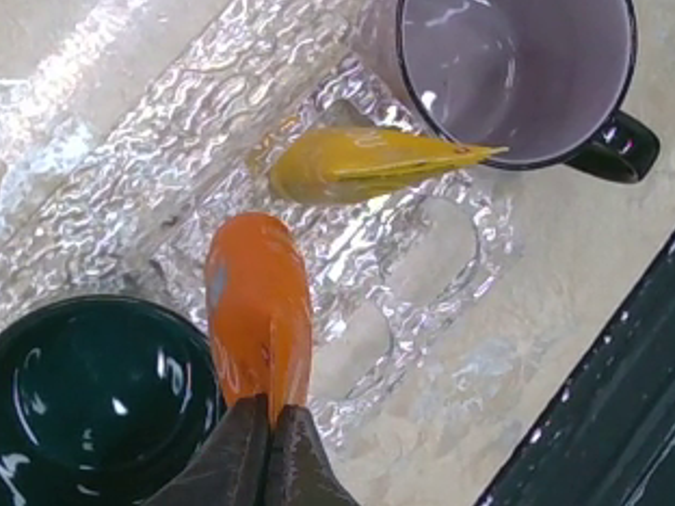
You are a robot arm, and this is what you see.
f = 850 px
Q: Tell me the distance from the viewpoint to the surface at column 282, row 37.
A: 36 cm
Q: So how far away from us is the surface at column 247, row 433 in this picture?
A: 12 cm
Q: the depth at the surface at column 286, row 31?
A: 36 cm
